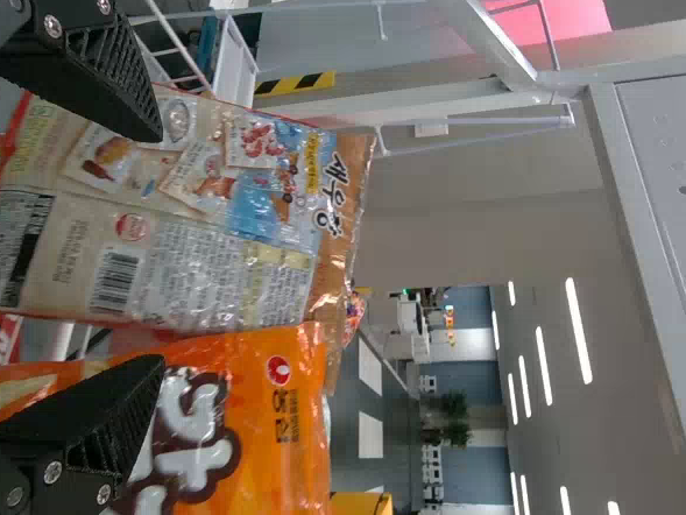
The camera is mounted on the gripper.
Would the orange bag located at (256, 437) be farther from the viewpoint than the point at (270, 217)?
No
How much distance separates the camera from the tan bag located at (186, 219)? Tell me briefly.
The camera is separated from the tan bag located at (186, 219) by 0.243 m.
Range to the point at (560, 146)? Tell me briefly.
The estimated depth of the point at (560, 146) from the camera is 1.467 m.
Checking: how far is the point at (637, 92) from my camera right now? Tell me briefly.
The estimated depth of the point at (637, 92) from the camera is 0.274 m.
